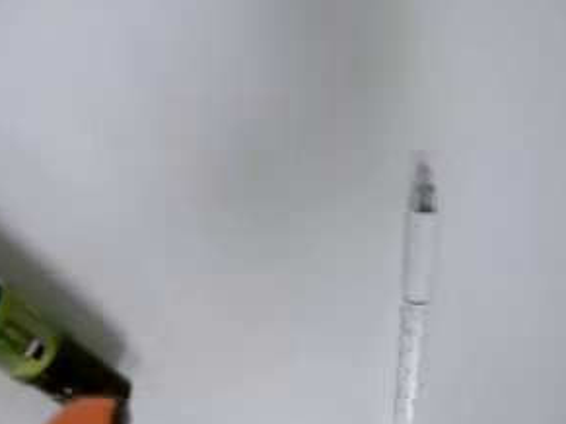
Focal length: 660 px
Measured from the camera, the point at x=214, y=72 is 19.9 centimeters away.
Ranking the point at x=333, y=195 and the point at x=203, y=133 by depth, the farther comes out as the point at x=333, y=195.
From the viewpoint of this photo, the point at x=296, y=35 is 21.4 centimeters away.
In camera coordinates, the point at x=232, y=290 has a depth of 22.4 centimeters.
In this image, the depth of the point at x=168, y=102 is roughly 19.1 centimeters.
